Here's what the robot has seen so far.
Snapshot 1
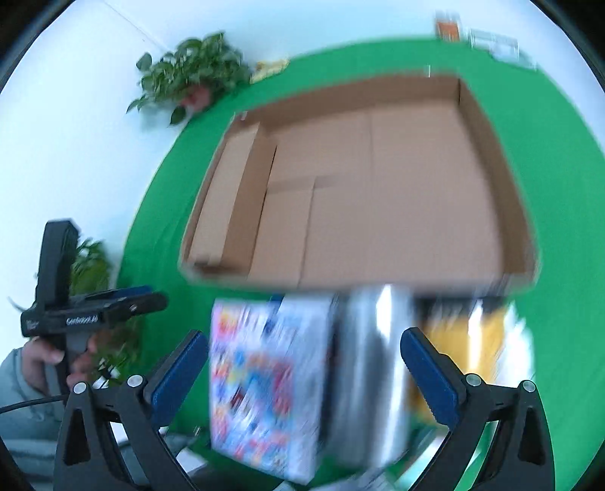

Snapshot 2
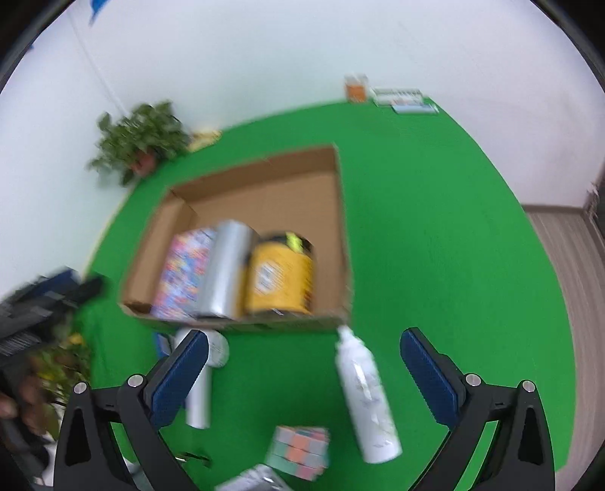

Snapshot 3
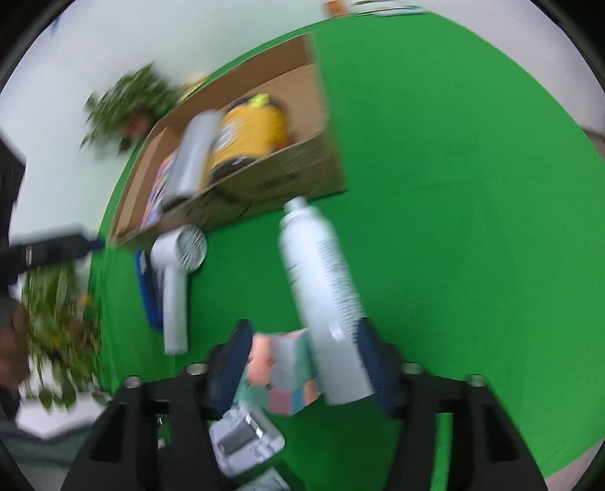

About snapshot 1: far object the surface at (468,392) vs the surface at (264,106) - The surface at (264,106).
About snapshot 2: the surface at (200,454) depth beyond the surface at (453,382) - 7.9 in.
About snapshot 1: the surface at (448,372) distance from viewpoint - 2.6 in.
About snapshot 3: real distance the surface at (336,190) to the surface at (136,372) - 17.9 in.
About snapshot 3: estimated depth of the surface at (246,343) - 3.8 in.
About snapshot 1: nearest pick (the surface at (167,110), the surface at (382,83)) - The surface at (382,83).
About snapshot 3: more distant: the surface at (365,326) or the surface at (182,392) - The surface at (365,326).
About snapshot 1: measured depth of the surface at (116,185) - 25.7 in.
